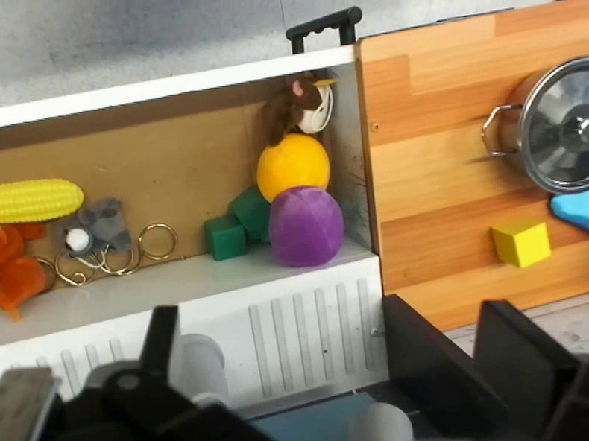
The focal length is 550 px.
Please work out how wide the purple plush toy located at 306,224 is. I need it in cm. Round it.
about 6 centimeters
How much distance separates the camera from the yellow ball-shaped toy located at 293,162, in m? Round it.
about 0.46 meters
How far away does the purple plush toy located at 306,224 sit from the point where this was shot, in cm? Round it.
about 43 centimeters
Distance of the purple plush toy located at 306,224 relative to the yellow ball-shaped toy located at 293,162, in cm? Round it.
about 6 centimeters
